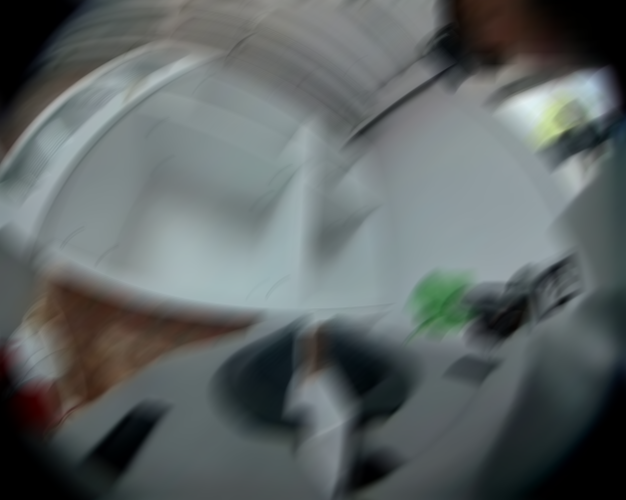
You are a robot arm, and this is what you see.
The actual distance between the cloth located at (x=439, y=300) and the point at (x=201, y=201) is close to sixty-one centimetres.
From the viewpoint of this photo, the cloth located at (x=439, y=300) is eighteen centimetres away.
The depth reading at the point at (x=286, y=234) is thirty centimetres.
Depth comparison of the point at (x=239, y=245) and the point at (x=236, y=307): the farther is the point at (x=239, y=245).
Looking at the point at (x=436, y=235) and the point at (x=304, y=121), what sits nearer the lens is the point at (x=304, y=121).
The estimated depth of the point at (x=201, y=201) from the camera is thirty-seven centimetres.
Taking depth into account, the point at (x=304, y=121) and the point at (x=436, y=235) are seventy-five centimetres apart.
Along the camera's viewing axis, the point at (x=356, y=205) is forty-five centimetres out.
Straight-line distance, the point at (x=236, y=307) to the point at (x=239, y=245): twenty-nine centimetres.
